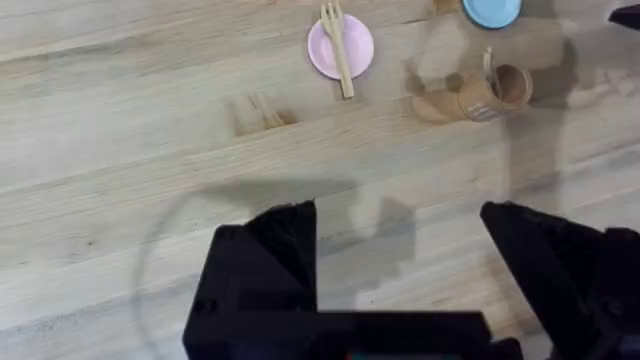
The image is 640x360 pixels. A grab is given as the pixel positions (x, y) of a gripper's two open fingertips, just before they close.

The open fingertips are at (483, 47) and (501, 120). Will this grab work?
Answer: Yes

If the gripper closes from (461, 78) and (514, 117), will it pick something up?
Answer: Yes

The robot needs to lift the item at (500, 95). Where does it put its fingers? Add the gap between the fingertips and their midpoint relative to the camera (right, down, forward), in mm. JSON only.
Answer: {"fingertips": [[474, 51], [509, 118]], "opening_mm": 90, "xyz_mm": [208, -117, 433]}

